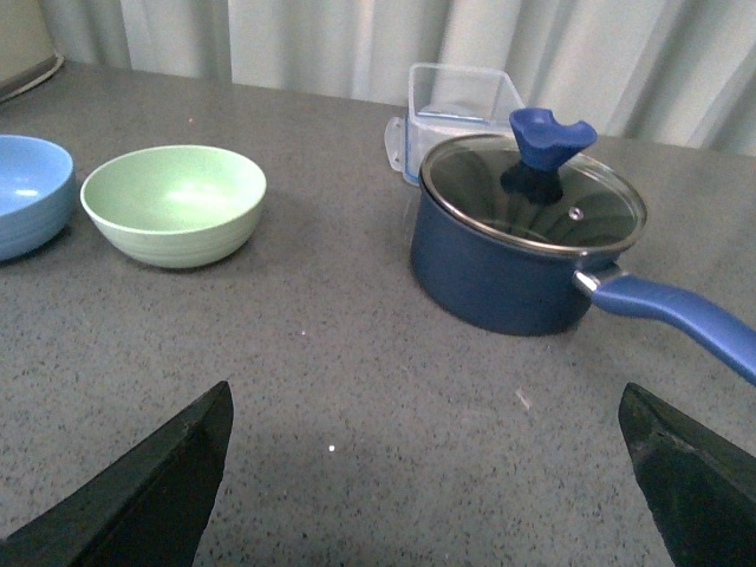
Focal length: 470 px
1. Does the green bowl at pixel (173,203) lie left or right of the jaws? Use a full sentence.
Compared with the jaws, the green bowl is off to the left.
2. 200mm forward along the gripper axis — would that still leave it short of the green bowl?
Yep.
